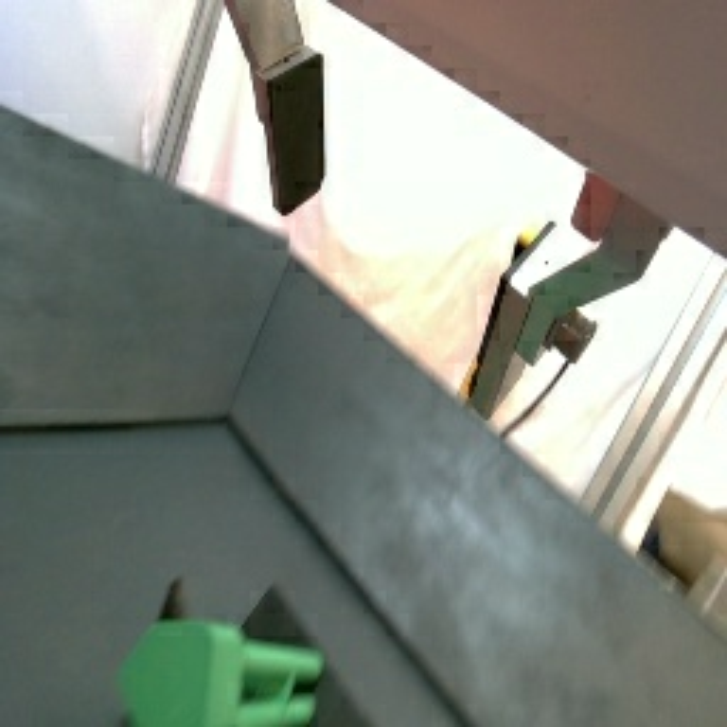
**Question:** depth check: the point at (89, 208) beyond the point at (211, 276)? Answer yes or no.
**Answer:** No.

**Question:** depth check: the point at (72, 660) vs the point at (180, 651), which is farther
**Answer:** point at (72, 660)

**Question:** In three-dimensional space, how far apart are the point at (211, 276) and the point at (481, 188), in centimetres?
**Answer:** 36.4

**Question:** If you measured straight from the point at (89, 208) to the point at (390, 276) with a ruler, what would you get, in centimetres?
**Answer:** 39.2

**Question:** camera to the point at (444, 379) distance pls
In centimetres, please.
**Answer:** 63.1

